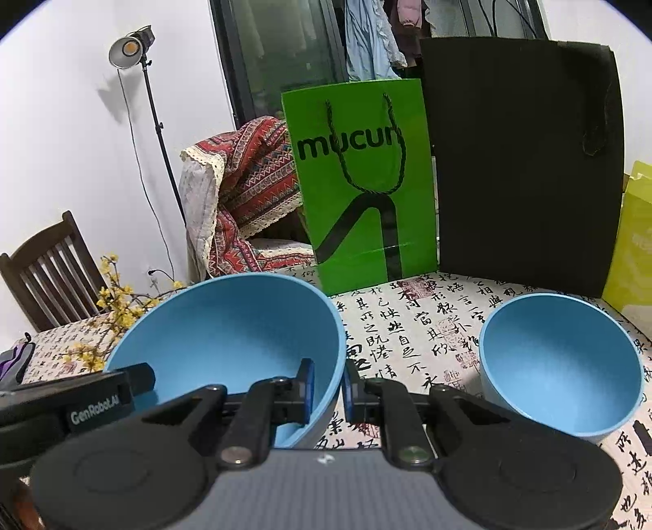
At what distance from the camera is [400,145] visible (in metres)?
0.331

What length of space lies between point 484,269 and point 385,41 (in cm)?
235.1

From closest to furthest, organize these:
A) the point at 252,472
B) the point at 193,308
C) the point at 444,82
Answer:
1. the point at 252,472
2. the point at 193,308
3. the point at 444,82

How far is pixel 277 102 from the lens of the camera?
1553 millimetres

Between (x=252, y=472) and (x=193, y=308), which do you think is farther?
(x=193, y=308)

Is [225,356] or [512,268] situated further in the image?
[512,268]

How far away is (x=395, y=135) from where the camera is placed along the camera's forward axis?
324 millimetres

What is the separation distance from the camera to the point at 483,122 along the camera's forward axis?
11.12 inches

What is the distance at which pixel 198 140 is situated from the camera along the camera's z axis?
4.641 feet

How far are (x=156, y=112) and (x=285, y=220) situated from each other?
1.029 metres

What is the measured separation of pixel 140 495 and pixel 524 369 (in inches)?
11.83

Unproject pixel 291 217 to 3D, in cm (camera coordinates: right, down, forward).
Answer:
(-12.7, -28.0, 107.7)

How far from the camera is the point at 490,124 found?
27.9 cm

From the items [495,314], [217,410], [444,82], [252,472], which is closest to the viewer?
[252,472]

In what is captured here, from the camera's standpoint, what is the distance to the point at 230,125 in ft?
4.922

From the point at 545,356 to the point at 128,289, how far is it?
52.1 cm

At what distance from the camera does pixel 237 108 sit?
1.485m

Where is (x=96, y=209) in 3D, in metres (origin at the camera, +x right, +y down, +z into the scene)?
(-1.051, -0.387, 1.050)

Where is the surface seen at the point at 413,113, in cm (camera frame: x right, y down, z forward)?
(10.6, -22.1, 31.3)

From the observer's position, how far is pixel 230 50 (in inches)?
50.34

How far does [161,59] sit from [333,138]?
1609mm

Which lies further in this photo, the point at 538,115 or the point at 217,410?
the point at 538,115

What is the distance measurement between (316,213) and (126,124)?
67.03 inches
